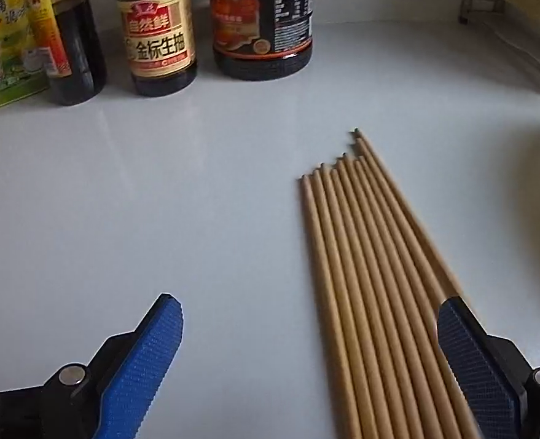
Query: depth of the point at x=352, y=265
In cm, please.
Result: About 20.6 cm.
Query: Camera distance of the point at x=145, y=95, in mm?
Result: Looks like 330 mm.
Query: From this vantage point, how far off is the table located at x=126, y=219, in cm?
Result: Its depth is about 23.8 cm.
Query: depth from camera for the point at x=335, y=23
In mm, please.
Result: 428 mm from the camera.
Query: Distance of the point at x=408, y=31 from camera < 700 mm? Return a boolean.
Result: True
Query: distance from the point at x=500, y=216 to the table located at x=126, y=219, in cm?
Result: Around 25.4 cm, point to point.
